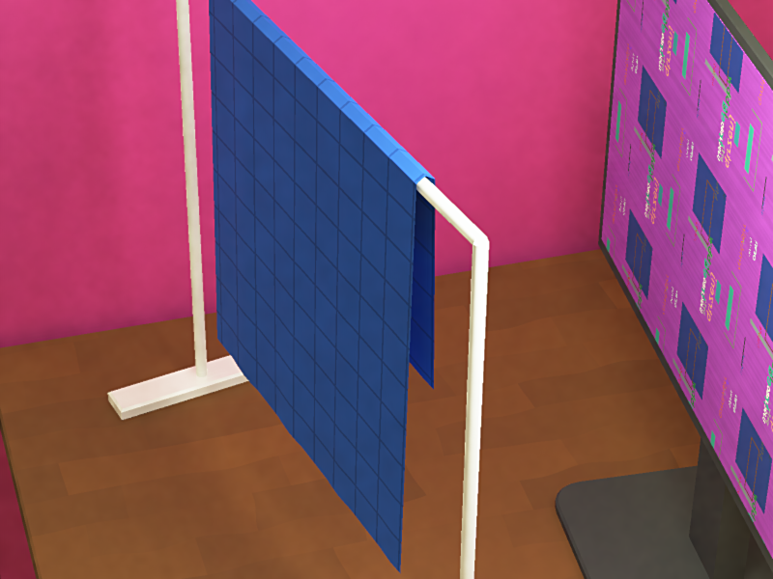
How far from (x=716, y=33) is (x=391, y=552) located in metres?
0.423

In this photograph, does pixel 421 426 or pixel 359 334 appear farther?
pixel 421 426

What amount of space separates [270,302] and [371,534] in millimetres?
193

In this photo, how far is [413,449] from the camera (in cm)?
175.4

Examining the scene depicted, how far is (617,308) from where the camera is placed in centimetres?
192.0

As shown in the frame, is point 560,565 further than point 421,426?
No

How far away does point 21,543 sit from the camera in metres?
2.019

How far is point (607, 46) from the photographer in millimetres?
1894

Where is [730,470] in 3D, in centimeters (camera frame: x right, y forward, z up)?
(24.4, 150.9, -12.9)

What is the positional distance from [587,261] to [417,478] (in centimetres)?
35.2

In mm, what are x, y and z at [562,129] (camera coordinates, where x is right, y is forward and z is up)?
(160, 1931, 145)

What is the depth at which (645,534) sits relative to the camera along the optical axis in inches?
65.20

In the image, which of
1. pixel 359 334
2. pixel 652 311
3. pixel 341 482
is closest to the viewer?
pixel 359 334

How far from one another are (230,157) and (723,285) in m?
0.377

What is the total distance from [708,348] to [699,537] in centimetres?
18.2

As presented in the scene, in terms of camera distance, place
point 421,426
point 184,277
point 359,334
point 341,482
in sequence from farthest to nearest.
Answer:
1. point 184,277
2. point 421,426
3. point 341,482
4. point 359,334

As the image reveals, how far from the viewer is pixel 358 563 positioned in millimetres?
1641

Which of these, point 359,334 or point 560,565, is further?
point 560,565

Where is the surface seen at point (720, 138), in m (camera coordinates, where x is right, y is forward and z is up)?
(0.227, 1.449, 0.103)

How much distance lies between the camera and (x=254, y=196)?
1557 mm

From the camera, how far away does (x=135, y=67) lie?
176.8 cm

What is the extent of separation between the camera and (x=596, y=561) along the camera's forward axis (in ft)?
5.349

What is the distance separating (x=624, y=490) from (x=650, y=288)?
17.2 centimetres
